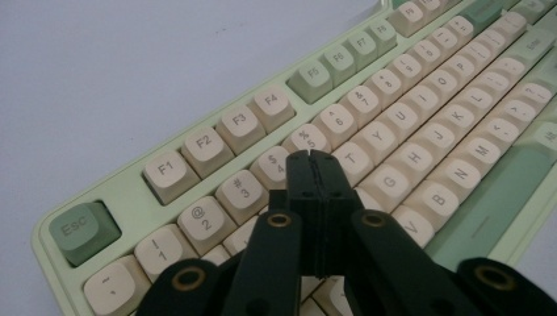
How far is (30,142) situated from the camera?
0.555 ft

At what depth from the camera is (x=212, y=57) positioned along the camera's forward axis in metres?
0.209

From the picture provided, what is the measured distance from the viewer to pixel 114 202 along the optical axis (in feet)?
0.391

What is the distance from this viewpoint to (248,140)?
0.132m

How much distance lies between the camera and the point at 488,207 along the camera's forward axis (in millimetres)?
121

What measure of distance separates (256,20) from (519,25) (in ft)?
0.599

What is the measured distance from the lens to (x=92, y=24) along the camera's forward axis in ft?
0.746

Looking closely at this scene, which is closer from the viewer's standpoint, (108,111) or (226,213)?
(226,213)

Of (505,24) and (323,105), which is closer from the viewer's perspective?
(323,105)

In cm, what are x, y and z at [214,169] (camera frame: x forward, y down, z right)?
(12.7, 0.5, -2.9)

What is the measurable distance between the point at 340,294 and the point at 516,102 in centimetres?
14.1

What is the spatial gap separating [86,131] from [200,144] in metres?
0.099

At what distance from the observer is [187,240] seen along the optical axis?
112mm

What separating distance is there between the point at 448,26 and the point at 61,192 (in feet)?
0.812

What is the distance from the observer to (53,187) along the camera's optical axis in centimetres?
15.5

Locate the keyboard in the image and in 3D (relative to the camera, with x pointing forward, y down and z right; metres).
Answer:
[394,84], at (0.151, -0.039, 0.061)

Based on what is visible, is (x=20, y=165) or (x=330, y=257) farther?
(x=20, y=165)

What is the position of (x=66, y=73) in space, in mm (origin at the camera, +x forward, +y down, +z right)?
(199, -60, -150)
